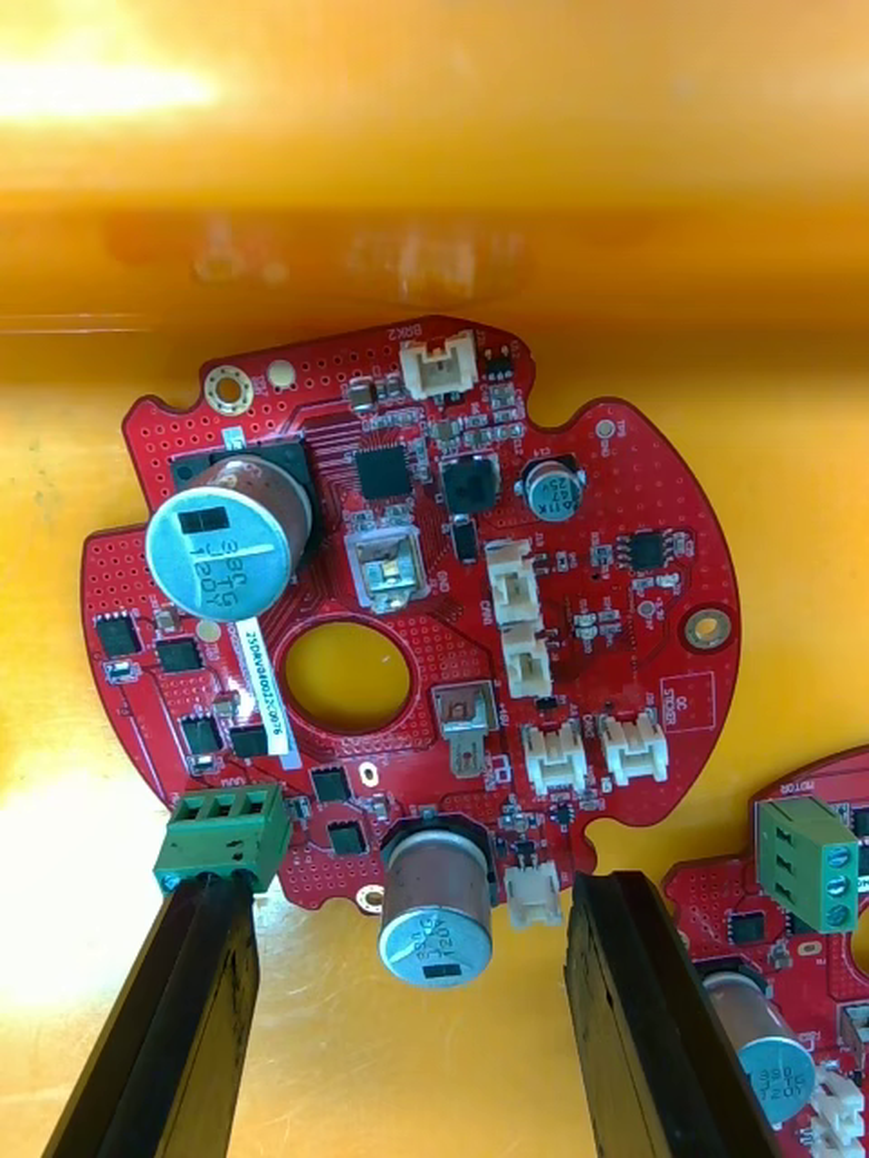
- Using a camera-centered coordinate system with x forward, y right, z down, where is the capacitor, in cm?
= (10.3, 0.3, 4.7)
